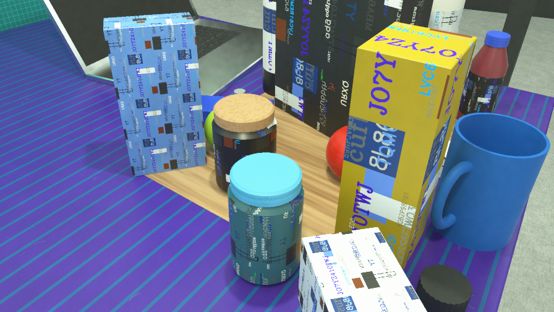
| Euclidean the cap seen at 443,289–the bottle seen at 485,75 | 0.351 meters |
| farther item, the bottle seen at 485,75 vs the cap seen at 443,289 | the bottle |
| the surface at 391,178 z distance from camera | 0.357 meters |
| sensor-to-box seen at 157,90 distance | 0.480 meters |
